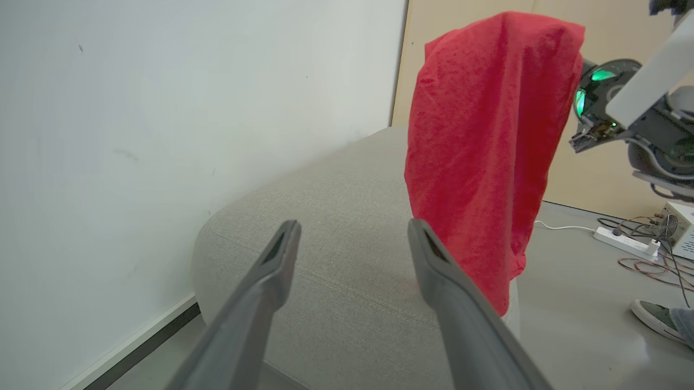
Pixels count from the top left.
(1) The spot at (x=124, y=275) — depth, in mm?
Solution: 492 mm
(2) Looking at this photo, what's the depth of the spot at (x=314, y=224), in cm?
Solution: 45.4 cm
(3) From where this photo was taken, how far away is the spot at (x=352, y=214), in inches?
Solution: 18.7 in
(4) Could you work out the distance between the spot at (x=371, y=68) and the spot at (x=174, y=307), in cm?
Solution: 116.0 cm
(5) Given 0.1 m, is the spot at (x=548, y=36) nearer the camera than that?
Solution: No
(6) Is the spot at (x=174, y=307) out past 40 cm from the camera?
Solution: Yes
